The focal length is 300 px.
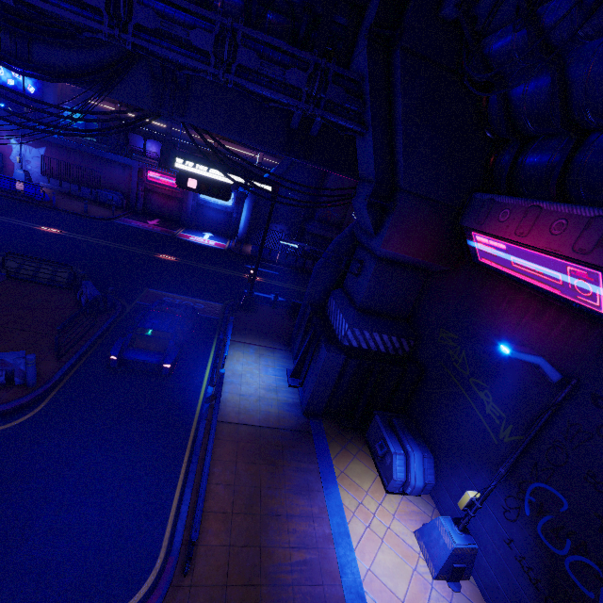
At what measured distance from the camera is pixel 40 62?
33.6 feet

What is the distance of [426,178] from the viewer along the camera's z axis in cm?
873

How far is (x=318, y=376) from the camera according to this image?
10.5 m

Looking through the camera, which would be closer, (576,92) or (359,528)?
(576,92)

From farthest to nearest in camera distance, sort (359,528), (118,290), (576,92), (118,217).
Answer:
(118,217)
(118,290)
(359,528)
(576,92)

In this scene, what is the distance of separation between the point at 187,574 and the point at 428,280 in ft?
37.3

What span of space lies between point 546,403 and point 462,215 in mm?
5554

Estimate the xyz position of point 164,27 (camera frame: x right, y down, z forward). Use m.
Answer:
(-3.38, -6.75, 7.44)

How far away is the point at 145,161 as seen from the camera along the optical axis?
1160 inches

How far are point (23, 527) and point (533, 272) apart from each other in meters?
12.6

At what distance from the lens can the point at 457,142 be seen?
8.44m

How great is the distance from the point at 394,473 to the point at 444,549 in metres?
1.94

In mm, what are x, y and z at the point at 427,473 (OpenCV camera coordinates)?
(3778, 5164, 9055)

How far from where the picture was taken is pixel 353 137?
12414mm

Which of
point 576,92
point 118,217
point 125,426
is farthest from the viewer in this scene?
point 118,217

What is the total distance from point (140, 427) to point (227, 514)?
3700 mm

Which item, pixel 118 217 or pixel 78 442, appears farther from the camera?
pixel 118 217

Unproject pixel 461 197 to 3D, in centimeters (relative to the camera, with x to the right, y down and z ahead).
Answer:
(481, -314, 909)

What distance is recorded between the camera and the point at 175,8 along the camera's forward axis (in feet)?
25.0

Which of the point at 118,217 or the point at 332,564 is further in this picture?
the point at 118,217

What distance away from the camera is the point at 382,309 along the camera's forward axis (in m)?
10.8

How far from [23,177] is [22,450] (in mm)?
31281

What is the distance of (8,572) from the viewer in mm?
5508
